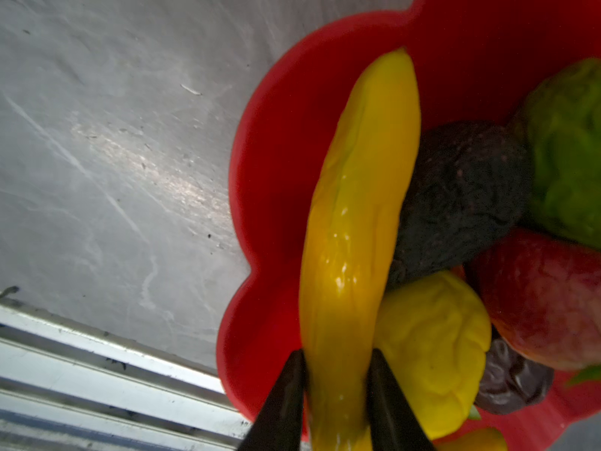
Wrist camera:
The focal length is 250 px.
Question: So which is further, pixel (589, 319) or pixel (88, 366)?
[1] pixel (589, 319) [2] pixel (88, 366)
Answer: [2]

Question: Figure out whether pixel (201, 262) or pixel (278, 174) is nearer the camera.
[1] pixel (278, 174) [2] pixel (201, 262)
Answer: [1]

Question: pixel (37, 97) vs pixel (593, 80), which is further away
[1] pixel (37, 97) [2] pixel (593, 80)
Answer: [1]

Question: Distance of pixel (569, 250) from the lens?
[1] 8 cm [2] 13 cm [3] 20 cm
Answer: [1]

